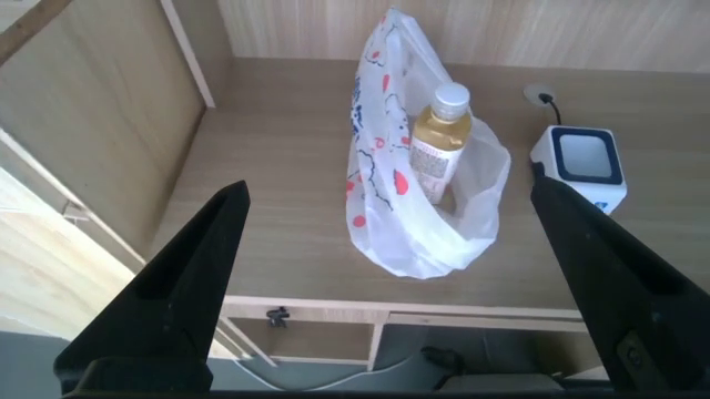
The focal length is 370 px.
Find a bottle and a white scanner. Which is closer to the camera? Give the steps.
Bottle: pixel (440, 137), depth ~ 41.9 cm
White scanner: pixel (582, 161), depth ~ 50.4 cm
Compare the depths: 41.9 < 50.4
Closer: bottle
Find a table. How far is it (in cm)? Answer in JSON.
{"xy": [277, 166], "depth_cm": 56.8}
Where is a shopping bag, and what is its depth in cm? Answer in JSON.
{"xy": [372, 155], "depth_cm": 47.1}
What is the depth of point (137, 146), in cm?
48.6
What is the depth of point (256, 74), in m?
0.69
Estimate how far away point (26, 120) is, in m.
0.33
